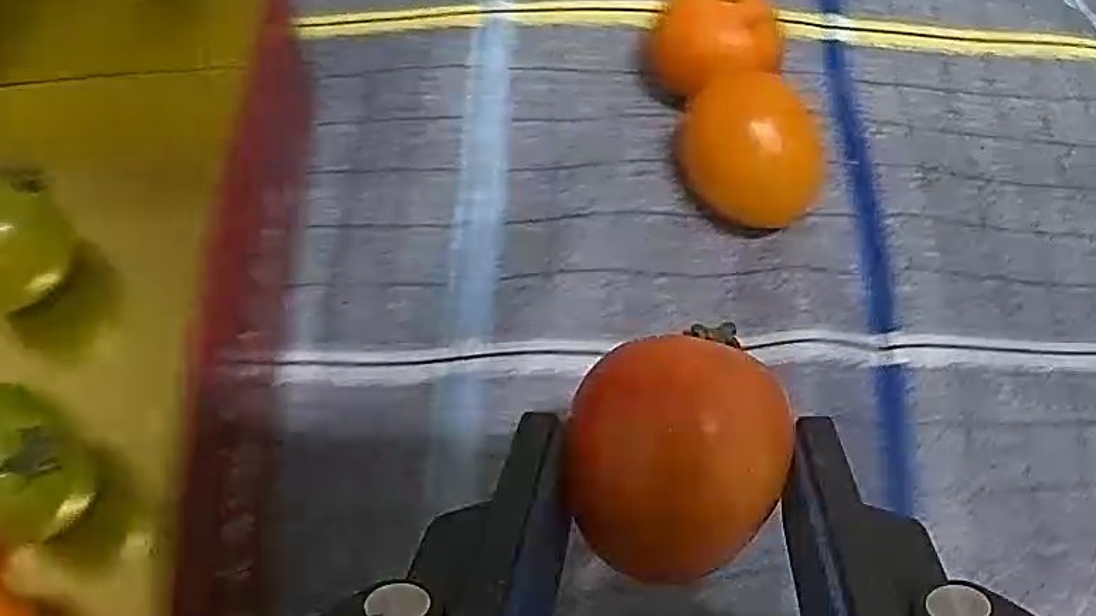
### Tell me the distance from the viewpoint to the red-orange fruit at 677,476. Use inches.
4.0

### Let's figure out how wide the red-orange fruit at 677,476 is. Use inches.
1.1

